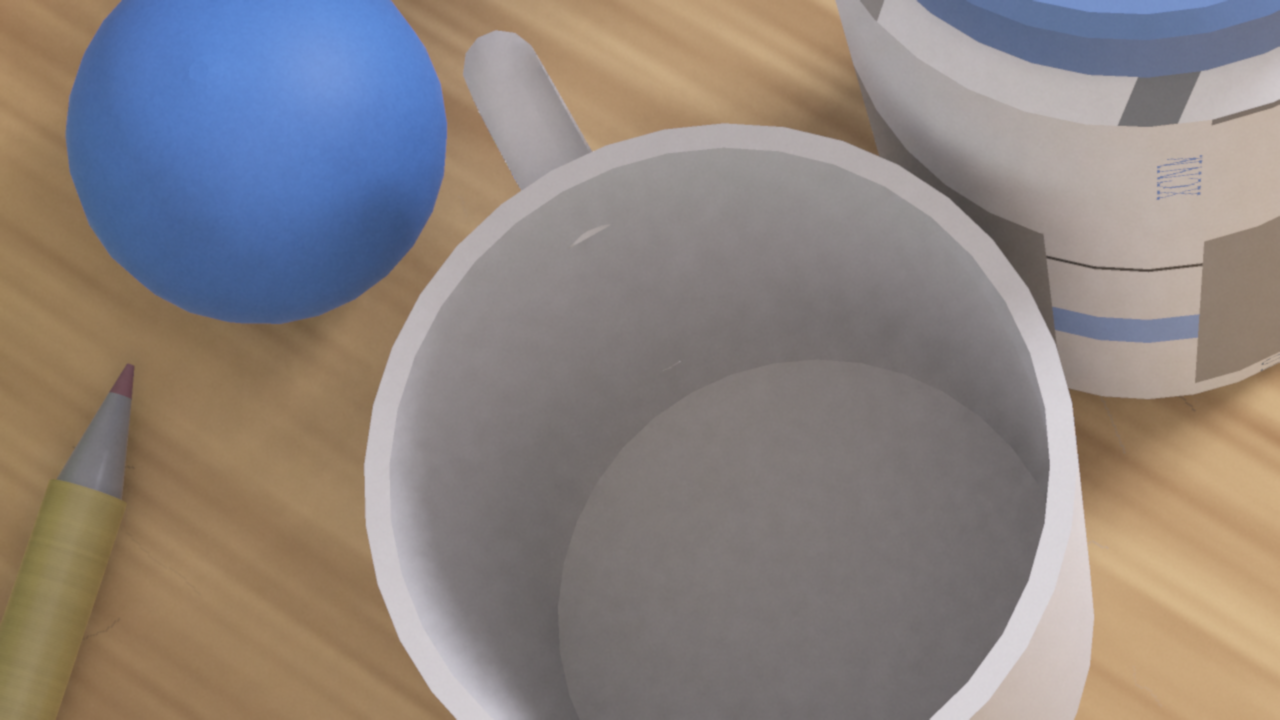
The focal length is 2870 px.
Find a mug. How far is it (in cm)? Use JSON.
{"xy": [725, 440], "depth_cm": 43.3}
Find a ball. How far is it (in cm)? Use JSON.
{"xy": [257, 150], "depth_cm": 40.4}
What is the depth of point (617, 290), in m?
0.379
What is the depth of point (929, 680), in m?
0.418
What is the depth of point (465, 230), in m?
0.453
